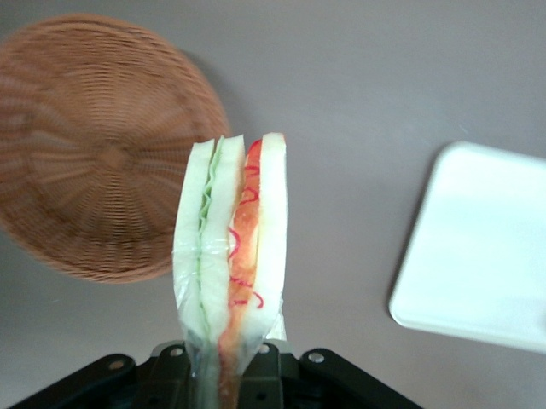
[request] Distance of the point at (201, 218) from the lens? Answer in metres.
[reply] approx. 0.127 metres
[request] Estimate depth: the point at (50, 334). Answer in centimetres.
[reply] approx. 47.2 centimetres
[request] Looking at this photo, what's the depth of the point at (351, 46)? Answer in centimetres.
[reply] approx. 39.5 centimetres
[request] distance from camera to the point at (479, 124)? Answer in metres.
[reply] approx. 0.419 metres
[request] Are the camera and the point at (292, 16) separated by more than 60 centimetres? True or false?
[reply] false
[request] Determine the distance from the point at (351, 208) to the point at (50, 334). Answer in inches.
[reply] approx. 18.2 inches
